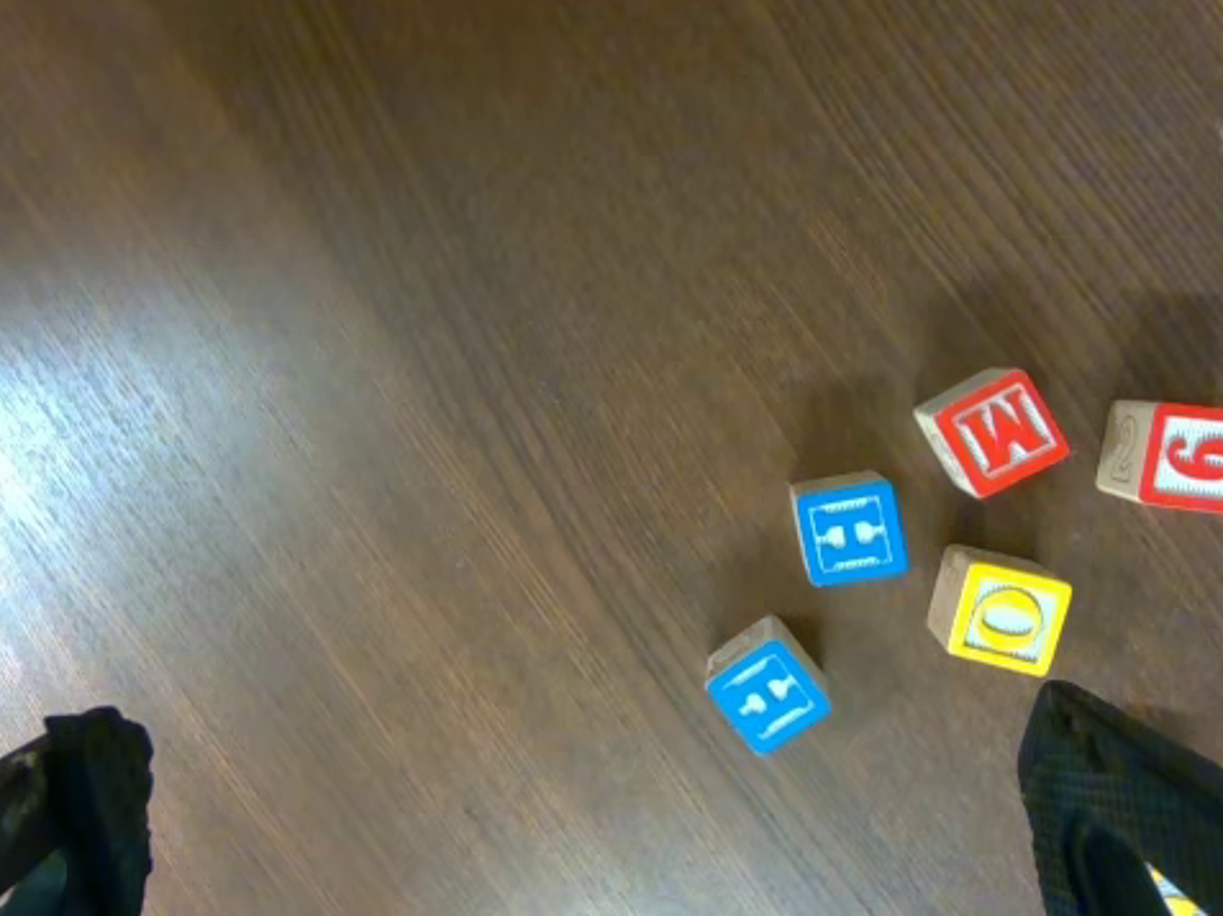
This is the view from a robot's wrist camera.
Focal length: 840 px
The blue-faced cube near 847,514: how wide (cm)? Number only.

3.1

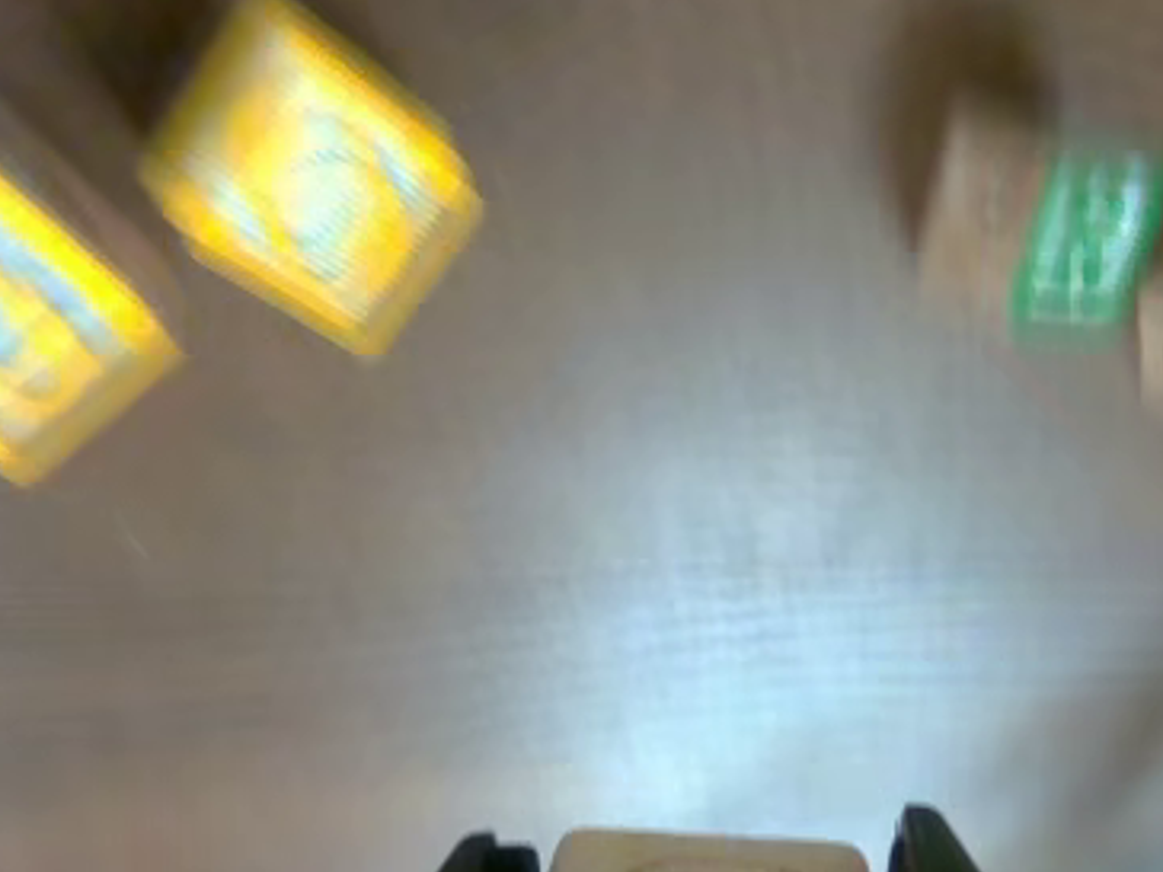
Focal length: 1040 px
The cube near 308,174: how wide (cm)? Number only.

3.4

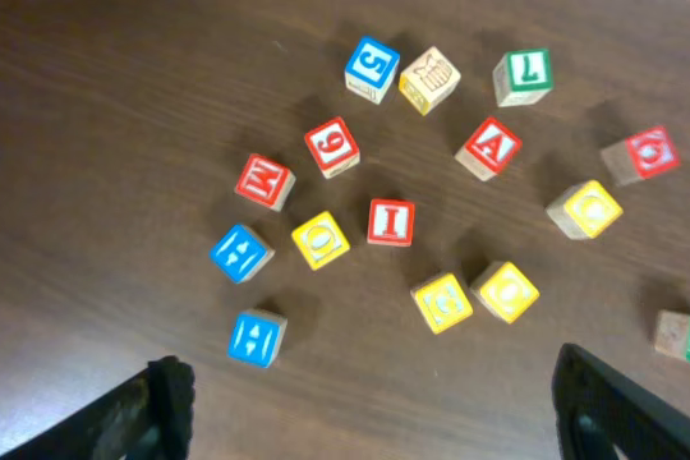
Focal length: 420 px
The red numeral cube near 335,151: how wide (cm)? Number only.

2.9

